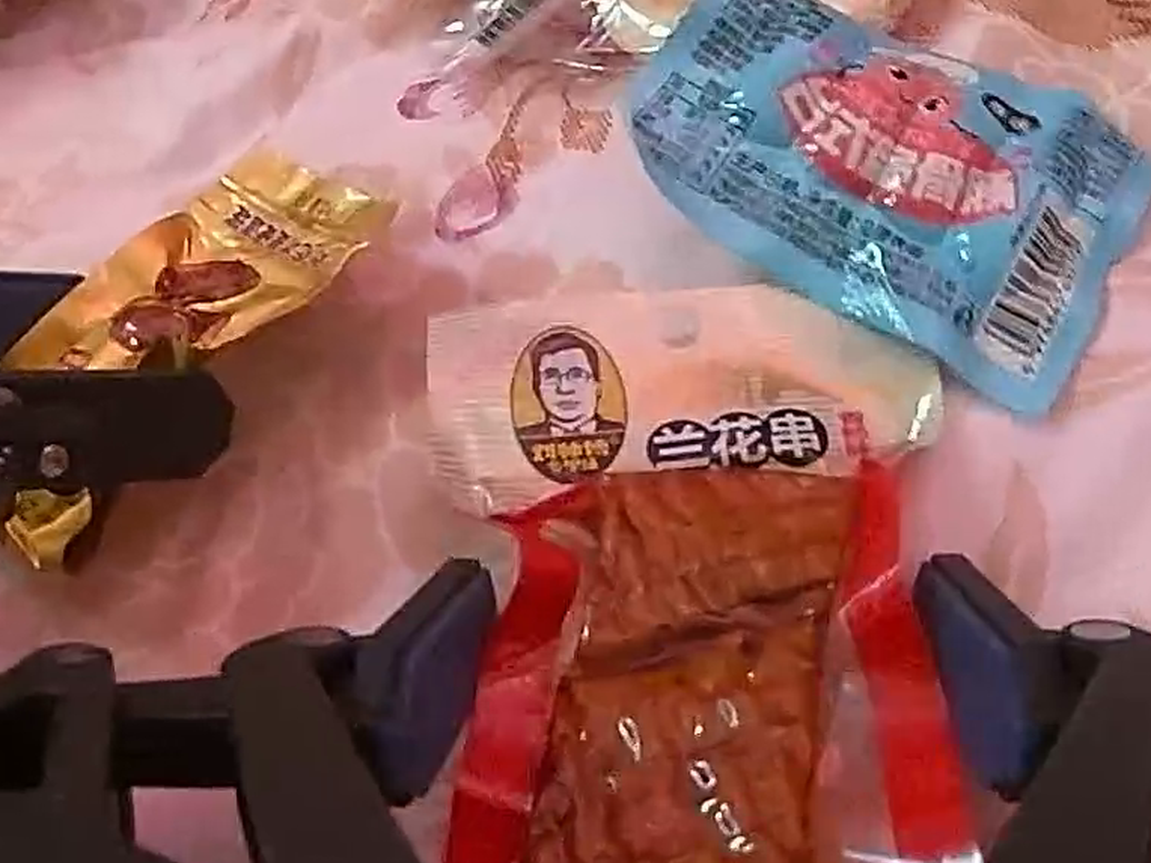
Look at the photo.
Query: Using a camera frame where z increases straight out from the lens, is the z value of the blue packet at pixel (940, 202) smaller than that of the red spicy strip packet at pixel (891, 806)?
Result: no
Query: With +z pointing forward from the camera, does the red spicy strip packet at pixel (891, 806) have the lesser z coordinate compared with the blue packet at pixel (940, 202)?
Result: yes
